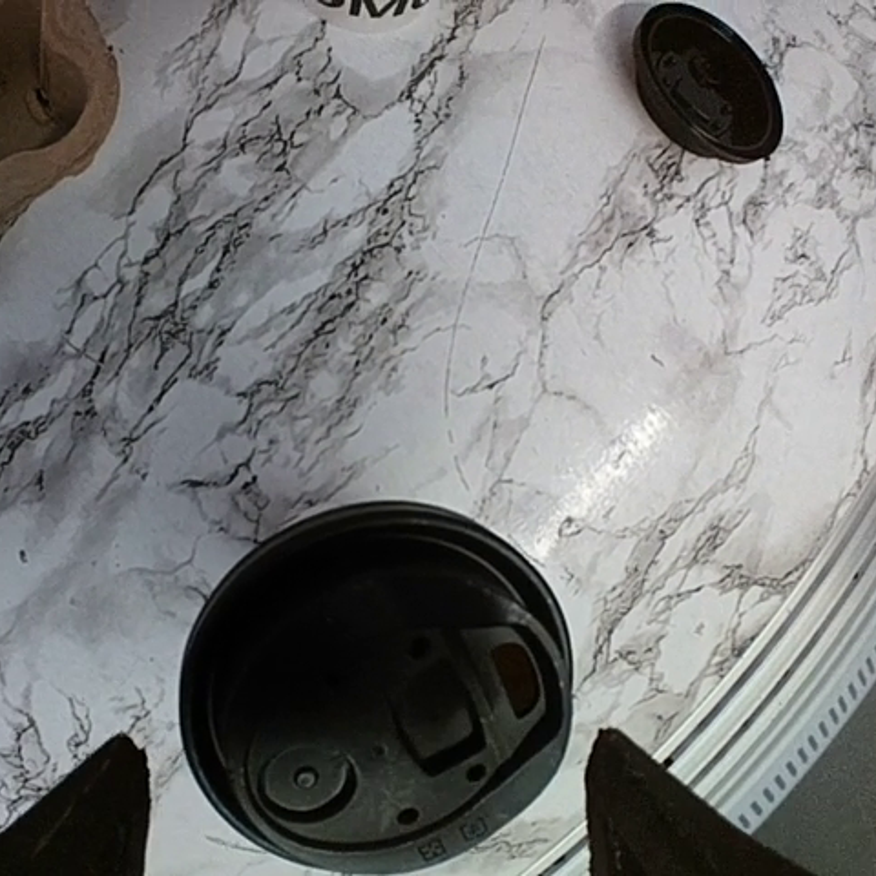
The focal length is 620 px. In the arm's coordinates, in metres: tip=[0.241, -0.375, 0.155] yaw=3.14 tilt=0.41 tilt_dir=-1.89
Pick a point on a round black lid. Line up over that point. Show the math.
Round black lid: at (378, 661)
Spot straight below the gripper: (353, 724)
Gap right in the image ≈ 0.005 m
Gap up in the image ≈ 0.014 m
Image right, in the arm's axes = (cos(yaw), sin(yaw)) = (cos(3.14), sin(3.14)) = (-1.000, 0.002)
Image up, in the arm's axes = (-sin(yaw), cos(yaw)) = (-0.002, -1.000)
Move = gap right × image right + gap up × image up = 0.005 × (-1.000, 0.002) + 0.014 × (-0.002, -1.000) = (-0.005, -0.014) m
Goal = tip + move = (0.241, -0.375) + (-0.005, -0.014) = (0.236, -0.389) m
Length of the move = √((-0.005)² + (-0.014)²) = 0.015 m
Lined up before moving (within 0.02 m)? 0.015 < 0.02, so yes
